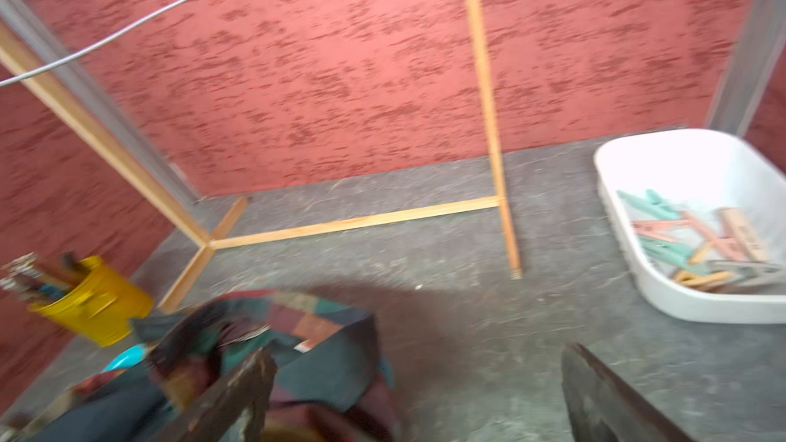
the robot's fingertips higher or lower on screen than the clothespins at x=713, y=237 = lower
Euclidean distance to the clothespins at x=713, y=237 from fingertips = 44 cm
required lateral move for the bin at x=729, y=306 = right
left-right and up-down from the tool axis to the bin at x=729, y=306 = right 29 cm; down 12 cm
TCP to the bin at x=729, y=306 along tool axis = 14 cm
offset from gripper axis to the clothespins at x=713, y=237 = right 35 cm; down 11 cm
